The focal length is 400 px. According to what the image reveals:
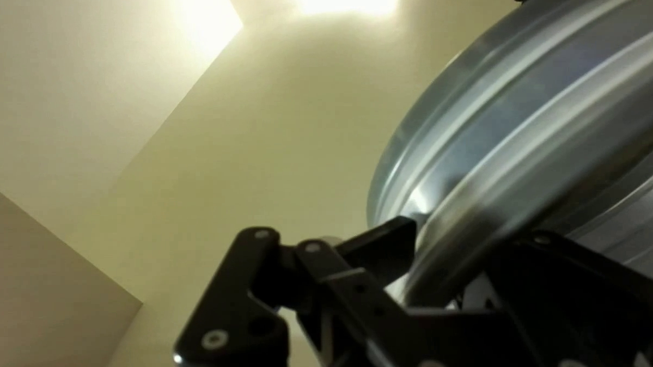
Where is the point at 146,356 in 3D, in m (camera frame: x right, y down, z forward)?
(-0.550, 0.529, 1.236)

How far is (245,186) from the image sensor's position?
1614 millimetres

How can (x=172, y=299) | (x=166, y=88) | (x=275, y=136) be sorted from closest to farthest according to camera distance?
(x=172, y=299) → (x=275, y=136) → (x=166, y=88)

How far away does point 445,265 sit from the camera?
13.1 centimetres

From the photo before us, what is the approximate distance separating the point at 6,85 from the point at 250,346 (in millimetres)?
2215

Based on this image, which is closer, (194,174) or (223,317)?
(223,317)

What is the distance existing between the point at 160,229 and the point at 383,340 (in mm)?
1709

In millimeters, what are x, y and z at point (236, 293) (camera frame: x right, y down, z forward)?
(-22, 28, 101)

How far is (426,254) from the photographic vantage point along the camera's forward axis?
0.145 m

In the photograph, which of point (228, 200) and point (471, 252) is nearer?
point (471, 252)

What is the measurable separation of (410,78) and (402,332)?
5.627 ft

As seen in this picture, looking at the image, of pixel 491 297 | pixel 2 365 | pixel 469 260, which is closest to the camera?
pixel 491 297

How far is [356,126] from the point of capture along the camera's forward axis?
5.257 feet

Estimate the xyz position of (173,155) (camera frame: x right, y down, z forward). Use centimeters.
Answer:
(-76.8, -14.1, 203.3)

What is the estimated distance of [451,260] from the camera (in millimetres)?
121

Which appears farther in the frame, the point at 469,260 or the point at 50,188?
the point at 50,188

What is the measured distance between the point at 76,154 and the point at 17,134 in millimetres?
270

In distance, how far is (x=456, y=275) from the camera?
11.7 centimetres

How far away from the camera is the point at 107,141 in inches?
86.00

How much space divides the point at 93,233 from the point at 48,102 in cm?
66.9

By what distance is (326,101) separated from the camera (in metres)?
1.819

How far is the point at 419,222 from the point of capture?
0.150 m

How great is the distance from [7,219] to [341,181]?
36.09 inches
